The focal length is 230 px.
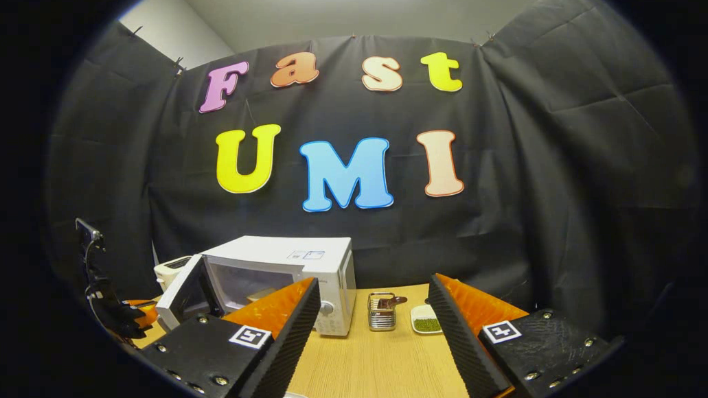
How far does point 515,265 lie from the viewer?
2.251 ft

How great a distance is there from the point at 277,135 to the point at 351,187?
15.45 inches

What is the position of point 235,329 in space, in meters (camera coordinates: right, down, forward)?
(-0.052, 0.064, 0.069)

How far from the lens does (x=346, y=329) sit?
0.464 meters

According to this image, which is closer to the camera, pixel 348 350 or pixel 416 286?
pixel 348 350

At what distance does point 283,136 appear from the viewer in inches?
32.96

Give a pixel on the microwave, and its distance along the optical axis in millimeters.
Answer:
(293,265), 466 millimeters

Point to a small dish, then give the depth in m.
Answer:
(426, 324), 0.468 m

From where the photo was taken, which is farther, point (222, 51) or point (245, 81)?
point (222, 51)

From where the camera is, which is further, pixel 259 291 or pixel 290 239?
pixel 290 239

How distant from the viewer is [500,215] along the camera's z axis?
2.445 feet

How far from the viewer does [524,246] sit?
27.30 inches

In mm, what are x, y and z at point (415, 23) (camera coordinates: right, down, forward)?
(609, -2130, 1576)

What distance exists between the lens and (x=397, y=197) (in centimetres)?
81.5

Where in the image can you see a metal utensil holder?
[381,311]

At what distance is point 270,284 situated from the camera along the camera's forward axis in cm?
54.6

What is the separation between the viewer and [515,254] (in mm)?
704

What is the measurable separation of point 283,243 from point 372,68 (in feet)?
2.949

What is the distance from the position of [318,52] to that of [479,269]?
52.36 inches

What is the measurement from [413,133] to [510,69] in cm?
61.0
